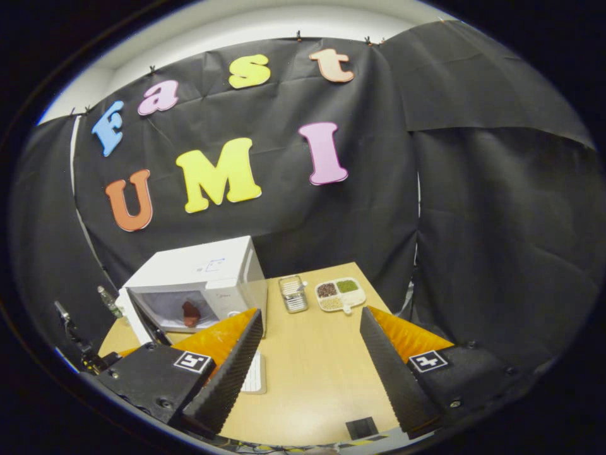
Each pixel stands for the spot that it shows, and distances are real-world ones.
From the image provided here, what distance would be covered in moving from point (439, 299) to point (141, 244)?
164.2 cm

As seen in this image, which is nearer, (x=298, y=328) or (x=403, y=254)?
(x=298, y=328)

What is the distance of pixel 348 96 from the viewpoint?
2.410 ft

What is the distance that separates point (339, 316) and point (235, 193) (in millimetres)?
692

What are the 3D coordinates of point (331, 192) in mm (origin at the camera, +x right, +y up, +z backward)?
(124, 177, -874)

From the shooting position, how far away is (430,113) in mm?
612

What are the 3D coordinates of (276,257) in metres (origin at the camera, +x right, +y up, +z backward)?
(-0.124, -0.161, -0.937)

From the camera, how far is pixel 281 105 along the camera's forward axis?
0.745 metres

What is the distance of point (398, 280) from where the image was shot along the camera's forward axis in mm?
1051

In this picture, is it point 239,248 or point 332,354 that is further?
point 239,248

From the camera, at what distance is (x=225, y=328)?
10.6 centimetres

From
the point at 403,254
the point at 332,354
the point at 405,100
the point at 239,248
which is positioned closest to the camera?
the point at 332,354

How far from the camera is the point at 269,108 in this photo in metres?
0.746

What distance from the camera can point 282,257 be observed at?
3.085 feet

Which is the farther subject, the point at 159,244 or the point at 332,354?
the point at 159,244

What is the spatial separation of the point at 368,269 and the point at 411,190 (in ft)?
1.696

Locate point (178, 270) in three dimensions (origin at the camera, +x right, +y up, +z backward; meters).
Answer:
(-0.368, -0.142, -0.497)

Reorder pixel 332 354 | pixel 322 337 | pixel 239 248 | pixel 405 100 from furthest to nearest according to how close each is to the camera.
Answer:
1. pixel 405 100
2. pixel 239 248
3. pixel 322 337
4. pixel 332 354

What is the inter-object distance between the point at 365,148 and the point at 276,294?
2.668 ft

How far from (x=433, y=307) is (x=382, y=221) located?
2.271 ft

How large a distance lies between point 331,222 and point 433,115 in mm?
757

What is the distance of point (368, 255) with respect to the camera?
97.3cm

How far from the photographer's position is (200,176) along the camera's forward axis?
0.795 meters
